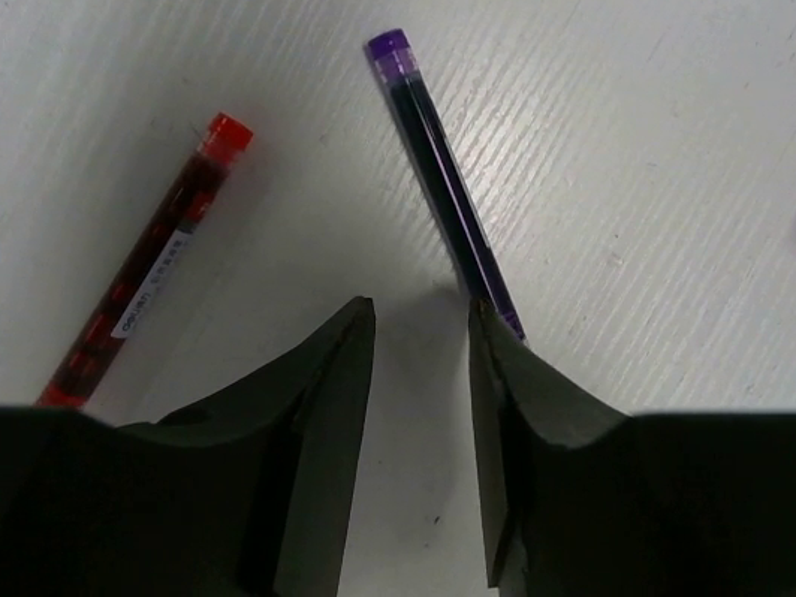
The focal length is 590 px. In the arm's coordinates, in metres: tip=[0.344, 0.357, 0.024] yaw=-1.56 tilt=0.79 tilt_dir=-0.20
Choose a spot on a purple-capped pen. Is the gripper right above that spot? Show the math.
Purple-capped pen: pixel (392, 57)
Spot straight below the gripper: (415, 305)
Gap right in the picture: about -0.007 m
Gap up in the picture: about 0.063 m
Picture right, in the arm's axes = (cos(yaw), sin(yaw)) = (cos(-1.56), sin(-1.56)) = (0.011, -1.000)
Picture up, in the arm's axes = (-sin(yaw), cos(yaw)) = (1.000, 0.011)
Move = gap right * picture right + gap up * picture up = -0.007 * (0.011, -1.000) + 0.063 * (1.000, 0.011) = (0.063, 0.008) m
Target = tip + move = (0.344, 0.357) + (0.063, 0.008) = (0.407, 0.365) m
Length of the move = sqrt(0.063^2 + 0.008^2) = 0.064 m
Lined up (within 0.02 m)? 0.064 >= 0.02, so no
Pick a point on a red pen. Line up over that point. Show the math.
Red pen: pixel (190, 196)
Spot straight below the gripper: (415, 305)
Gap right in the picture: about -0.055 m
Gap up in the picture: about 0.029 m
Picture right, in the arm's axes = (cos(yaw), sin(yaw)) = (cos(-1.56), sin(-1.56)) = (0.011, -1.000)
Picture up, in the arm's axes = (-sin(yaw), cos(yaw)) = (1.000, 0.011)
Move = gap right * picture right + gap up * picture up = -0.055 * (0.011, -1.000) + 0.029 * (1.000, 0.011) = (0.028, 0.055) m
Target = tip + move = (0.344, 0.357) + (0.028, 0.055) = (0.372, 0.412) m
Length of the move = sqrt(0.028^2 + 0.055^2) = 0.062 m
Already lined up (within 0.02 m)? 0.062 >= 0.02, so no
